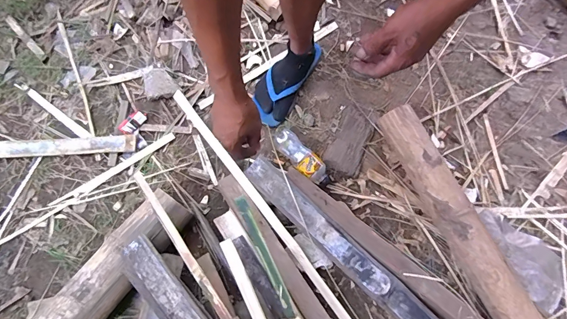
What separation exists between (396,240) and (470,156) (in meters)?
0.31

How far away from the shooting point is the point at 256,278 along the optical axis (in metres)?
0.76

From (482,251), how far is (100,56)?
1057 millimetres

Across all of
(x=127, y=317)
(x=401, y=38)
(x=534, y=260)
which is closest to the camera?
(x=401, y=38)

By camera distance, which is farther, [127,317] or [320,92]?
[320,92]

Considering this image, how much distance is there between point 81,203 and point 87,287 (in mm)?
244

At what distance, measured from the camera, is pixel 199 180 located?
34.31 inches

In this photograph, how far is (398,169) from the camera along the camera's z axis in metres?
0.93

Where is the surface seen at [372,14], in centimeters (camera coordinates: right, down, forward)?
(25.7, -42.7, 103.2)

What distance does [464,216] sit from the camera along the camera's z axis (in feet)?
2.65

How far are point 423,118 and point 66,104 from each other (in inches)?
37.59

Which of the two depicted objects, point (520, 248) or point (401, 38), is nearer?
point (401, 38)

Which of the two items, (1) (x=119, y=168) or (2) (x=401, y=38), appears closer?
(2) (x=401, y=38)

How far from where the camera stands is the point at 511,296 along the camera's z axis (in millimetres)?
801

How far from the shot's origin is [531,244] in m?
0.87

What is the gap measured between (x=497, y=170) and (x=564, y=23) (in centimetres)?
54.3

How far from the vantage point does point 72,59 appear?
0.90 metres

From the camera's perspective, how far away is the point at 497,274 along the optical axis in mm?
803

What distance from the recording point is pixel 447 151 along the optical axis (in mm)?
957

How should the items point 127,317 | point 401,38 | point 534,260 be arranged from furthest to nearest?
point 534,260 → point 127,317 → point 401,38

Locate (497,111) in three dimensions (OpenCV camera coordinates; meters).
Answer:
(0.579, -0.132, 0.985)

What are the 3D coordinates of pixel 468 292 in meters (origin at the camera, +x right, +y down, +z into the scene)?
(0.417, 0.301, 0.827)

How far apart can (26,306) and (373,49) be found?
91.7 cm
